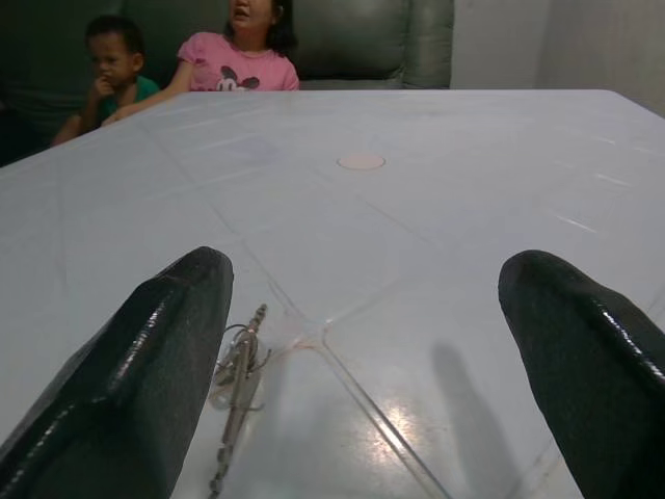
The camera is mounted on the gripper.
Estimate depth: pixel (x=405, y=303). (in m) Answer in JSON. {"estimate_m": 0.221}
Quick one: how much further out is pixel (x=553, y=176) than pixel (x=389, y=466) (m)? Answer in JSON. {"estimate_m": 0.218}
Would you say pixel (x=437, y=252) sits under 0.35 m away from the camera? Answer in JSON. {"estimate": true}
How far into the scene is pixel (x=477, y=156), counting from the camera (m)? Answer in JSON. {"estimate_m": 0.412}
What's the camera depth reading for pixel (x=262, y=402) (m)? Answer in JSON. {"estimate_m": 0.169}
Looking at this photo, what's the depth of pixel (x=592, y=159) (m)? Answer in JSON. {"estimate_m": 0.397}
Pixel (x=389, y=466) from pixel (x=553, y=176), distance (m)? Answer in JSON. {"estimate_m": 0.311}
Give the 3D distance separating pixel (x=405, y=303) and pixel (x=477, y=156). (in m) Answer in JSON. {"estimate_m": 0.247}
